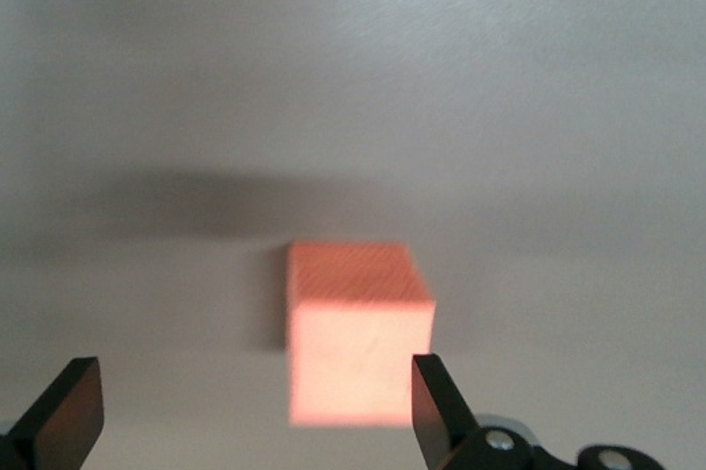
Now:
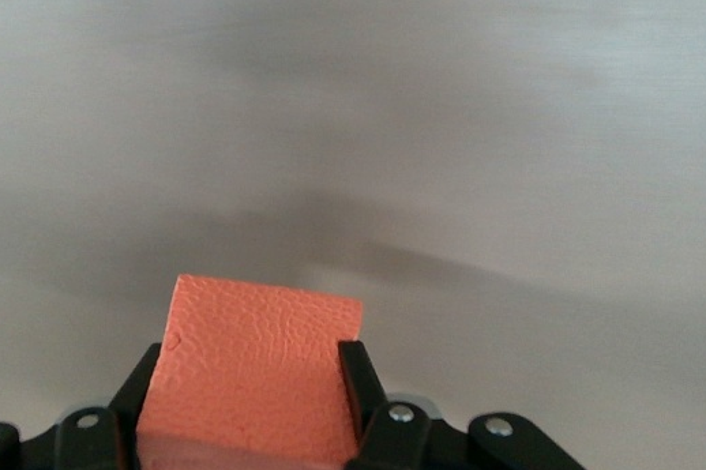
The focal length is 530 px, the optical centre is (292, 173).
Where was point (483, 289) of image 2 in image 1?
[11, 166]
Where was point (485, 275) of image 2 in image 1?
[9, 154]
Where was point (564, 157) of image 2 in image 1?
[31, 41]
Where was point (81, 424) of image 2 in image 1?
on the gripper
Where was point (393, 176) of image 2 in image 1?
out of view
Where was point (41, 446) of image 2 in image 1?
on the gripper
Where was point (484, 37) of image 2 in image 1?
out of view
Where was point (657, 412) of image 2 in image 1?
[167, 231]
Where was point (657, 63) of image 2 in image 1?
out of view
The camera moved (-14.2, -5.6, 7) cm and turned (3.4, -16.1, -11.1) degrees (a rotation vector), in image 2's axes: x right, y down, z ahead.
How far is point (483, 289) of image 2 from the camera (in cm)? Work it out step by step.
In image 1: (11, 166)
Lens distortion: small
Without the rotation = (11, 166) rotated by (-3.4, 16.1, 11.1) degrees = (183, 161)
Parallax in x = 183 - 483 = -300 px
Pixels from centre = 183 - 292 = -109 px
Depth = (focal length * move right - pixels from centre * move ahead) / parallax = (530 * (-14.2) - (-109) * 7) / (-300) = (-7526 - (-763)) / (-300) = -6763 / (-300) = 22.5 cm
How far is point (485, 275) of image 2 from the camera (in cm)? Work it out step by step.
In image 1: (9, 154)
Lens distortion: small
Without the rotation = (9, 154) rotated by (-3.4, 16.1, 11.1) degrees = (184, 151)
Parallax in x = 184 - 485 = -301 px
Pixels from centre = 184 - 292 = -108 px
Depth = (focal length * move right - pixels from centre * move ahead) / parallax = (530 * (-14.2) - (-108) * 7) / (-301) = (-7526 - (-756)) / (-301) = -6770 / (-301) = 22.5 cm
